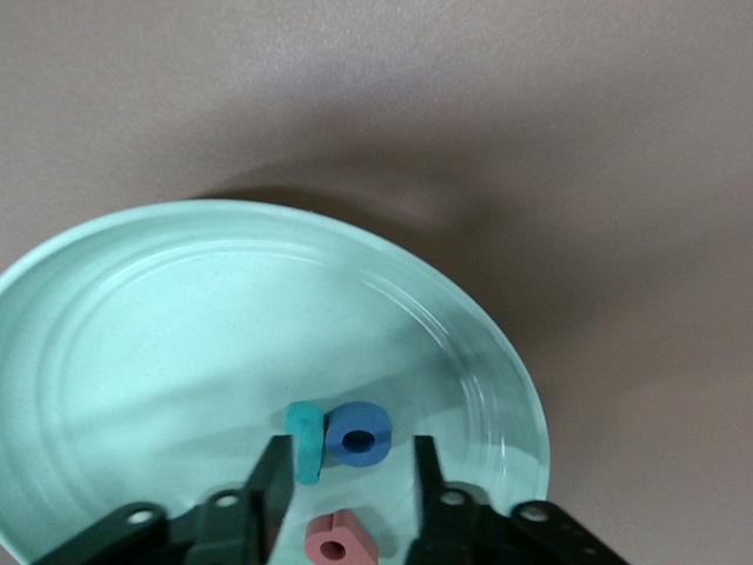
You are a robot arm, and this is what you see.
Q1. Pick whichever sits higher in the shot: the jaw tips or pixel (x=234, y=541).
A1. The jaw tips.

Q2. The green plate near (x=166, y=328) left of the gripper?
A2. Yes.

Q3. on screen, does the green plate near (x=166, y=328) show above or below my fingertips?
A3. Above.

